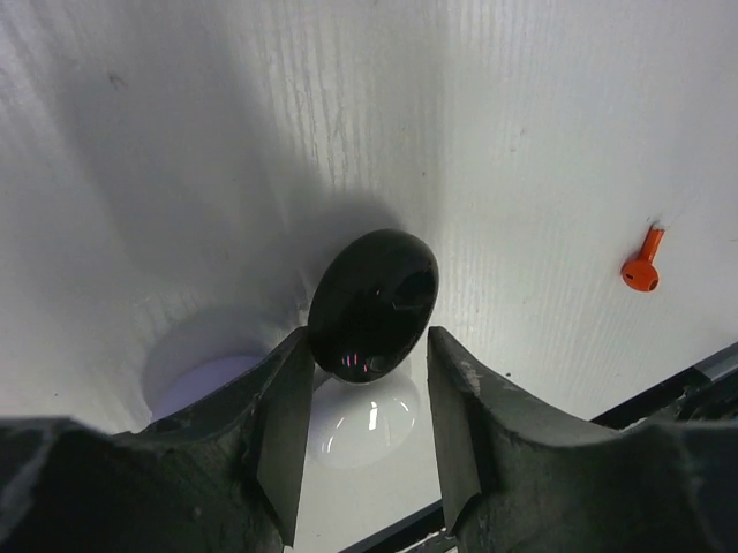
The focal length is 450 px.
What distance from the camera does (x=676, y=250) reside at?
0.768 ft

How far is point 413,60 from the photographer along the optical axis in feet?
0.384

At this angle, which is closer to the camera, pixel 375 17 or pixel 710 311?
pixel 375 17

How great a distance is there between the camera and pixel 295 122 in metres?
0.113

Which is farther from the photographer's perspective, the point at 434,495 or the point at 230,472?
the point at 434,495

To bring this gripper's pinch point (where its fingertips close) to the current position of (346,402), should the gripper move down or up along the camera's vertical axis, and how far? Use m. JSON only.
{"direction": "down", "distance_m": 0.026}

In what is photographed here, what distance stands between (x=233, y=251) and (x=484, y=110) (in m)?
0.085

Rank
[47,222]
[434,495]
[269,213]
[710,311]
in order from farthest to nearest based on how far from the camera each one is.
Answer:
1. [710,311]
2. [434,495]
3. [269,213]
4. [47,222]

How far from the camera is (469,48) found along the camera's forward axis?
12.2 centimetres

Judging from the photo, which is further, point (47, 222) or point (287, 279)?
point (287, 279)

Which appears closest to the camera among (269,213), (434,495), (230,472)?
(230,472)

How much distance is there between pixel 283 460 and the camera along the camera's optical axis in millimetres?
102

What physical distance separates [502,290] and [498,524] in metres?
0.128

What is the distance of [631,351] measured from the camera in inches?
11.11

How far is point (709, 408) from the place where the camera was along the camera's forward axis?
39.2 centimetres

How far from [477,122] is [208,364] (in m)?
0.112

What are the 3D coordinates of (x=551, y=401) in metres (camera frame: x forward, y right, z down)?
(0.274, 0.107, 0.077)

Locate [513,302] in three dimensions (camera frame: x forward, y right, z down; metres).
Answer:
(0.197, 0.060, 0.012)

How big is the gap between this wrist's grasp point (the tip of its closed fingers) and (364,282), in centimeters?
2.9

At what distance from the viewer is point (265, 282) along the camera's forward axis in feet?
0.446

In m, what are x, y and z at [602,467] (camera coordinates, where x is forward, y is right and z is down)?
(0.044, 0.022, 0.019)

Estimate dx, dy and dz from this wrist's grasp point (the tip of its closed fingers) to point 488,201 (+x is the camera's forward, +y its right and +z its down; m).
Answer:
(0.008, 0.041, -0.045)

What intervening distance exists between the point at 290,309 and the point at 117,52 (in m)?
0.083

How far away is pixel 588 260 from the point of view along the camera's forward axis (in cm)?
20.4

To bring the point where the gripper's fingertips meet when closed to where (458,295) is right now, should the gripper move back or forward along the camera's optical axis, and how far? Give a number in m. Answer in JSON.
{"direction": "forward", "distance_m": 0.029}

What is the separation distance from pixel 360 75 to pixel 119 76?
54 mm

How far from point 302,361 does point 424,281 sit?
0.043 metres
